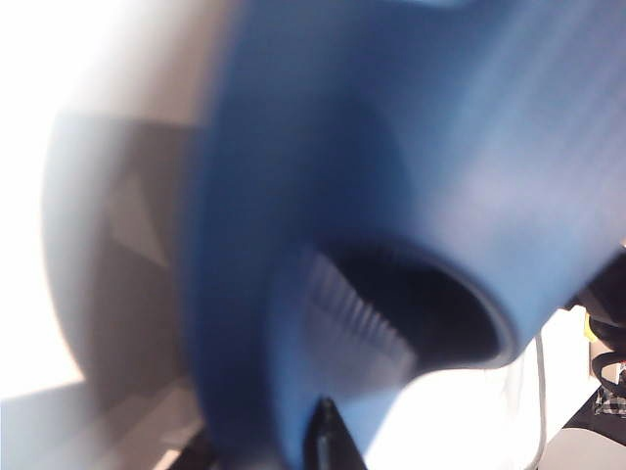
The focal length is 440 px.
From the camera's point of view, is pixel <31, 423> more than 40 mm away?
yes
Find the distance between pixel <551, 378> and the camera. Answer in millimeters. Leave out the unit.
497
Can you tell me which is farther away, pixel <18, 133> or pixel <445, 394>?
pixel <445, 394>
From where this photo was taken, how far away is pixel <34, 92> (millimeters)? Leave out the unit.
81
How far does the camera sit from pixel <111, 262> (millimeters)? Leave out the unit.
96
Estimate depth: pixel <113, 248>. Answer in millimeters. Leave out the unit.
96
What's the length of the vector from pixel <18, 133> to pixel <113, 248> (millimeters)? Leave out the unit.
28
